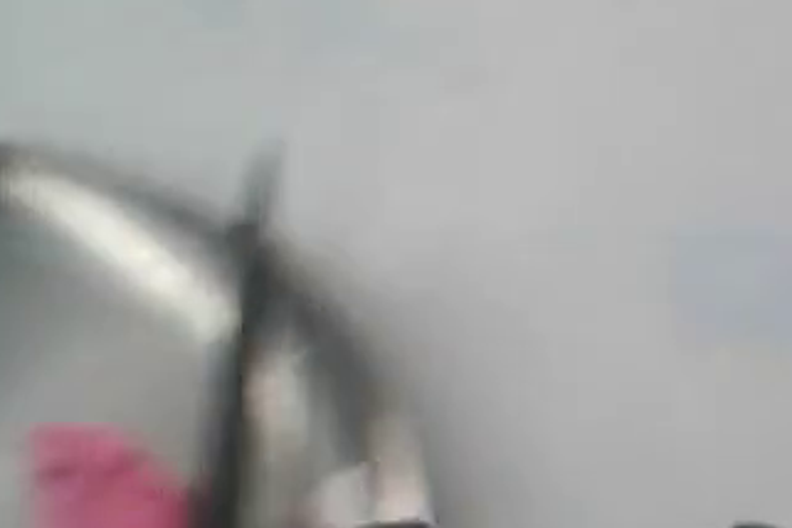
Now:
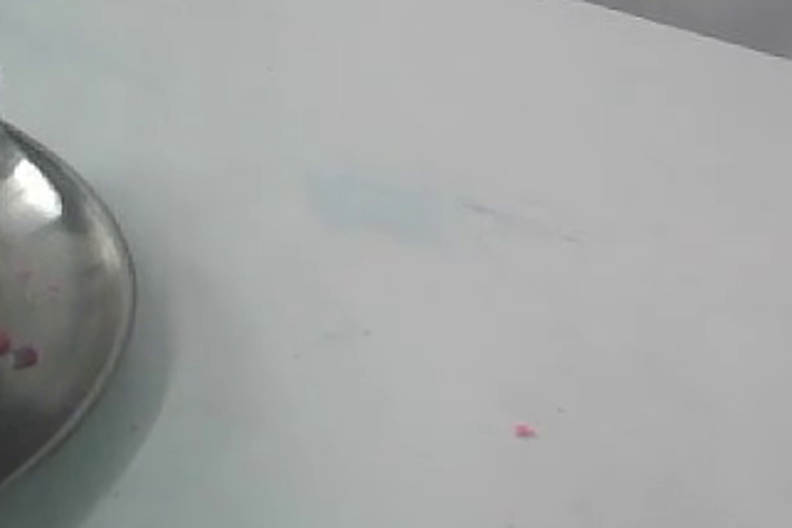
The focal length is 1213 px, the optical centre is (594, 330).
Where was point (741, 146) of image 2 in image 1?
out of view
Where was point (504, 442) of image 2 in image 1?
out of view
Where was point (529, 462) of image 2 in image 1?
out of view
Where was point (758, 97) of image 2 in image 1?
out of view
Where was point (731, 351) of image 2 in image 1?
out of view
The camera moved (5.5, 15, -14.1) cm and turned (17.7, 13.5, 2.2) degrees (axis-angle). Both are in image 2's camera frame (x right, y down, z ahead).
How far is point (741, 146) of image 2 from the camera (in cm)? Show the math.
Same point in image 1: out of view, so can't triangulate
Estimated depth ≈ 62.7 cm
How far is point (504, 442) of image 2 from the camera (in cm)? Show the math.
Same point in image 1: out of view, so can't triangulate
Estimated depth ≈ 40.1 cm
